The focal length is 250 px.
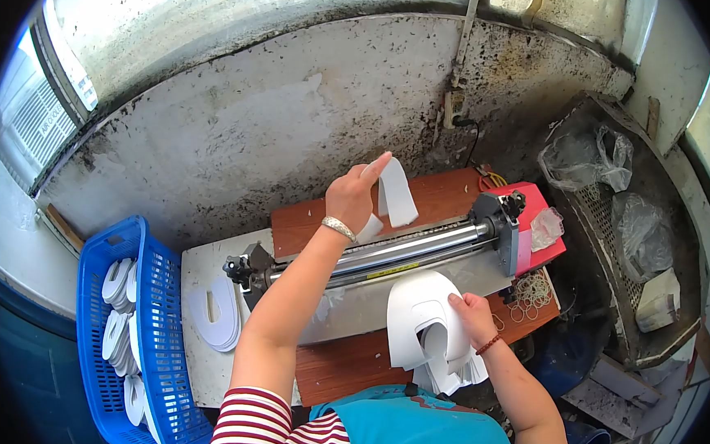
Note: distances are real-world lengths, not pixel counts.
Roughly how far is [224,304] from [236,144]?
18.50 inches

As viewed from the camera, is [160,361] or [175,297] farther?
[175,297]

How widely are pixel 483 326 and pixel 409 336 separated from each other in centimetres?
13.5

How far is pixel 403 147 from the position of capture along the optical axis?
2.795ft

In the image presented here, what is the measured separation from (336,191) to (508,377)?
1.372ft

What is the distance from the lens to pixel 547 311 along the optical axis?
57.6 centimetres

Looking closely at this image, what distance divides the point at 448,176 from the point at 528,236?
43.2cm

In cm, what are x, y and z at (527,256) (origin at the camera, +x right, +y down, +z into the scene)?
(37.8, 7.6, 45.5)

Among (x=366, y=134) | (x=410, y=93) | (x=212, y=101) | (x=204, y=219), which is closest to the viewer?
(x=212, y=101)

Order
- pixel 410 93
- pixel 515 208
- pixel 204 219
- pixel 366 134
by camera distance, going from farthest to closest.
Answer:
pixel 204 219, pixel 366 134, pixel 410 93, pixel 515 208

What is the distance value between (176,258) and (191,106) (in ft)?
1.852

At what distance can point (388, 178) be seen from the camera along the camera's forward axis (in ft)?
1.612

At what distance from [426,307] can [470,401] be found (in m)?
1.137

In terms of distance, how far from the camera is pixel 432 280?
45.7cm

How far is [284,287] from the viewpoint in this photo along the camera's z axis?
336mm

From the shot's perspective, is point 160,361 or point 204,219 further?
point 204,219

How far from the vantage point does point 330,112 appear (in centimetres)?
64.6

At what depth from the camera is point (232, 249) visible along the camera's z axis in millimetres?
746

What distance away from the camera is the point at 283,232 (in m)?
0.760

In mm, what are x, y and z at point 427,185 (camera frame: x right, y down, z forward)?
(242, -124, 814)

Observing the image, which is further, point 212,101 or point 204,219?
point 204,219

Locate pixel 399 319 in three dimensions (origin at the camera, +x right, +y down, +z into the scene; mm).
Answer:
(79, 177, 427)

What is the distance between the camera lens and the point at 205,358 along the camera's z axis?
580 mm
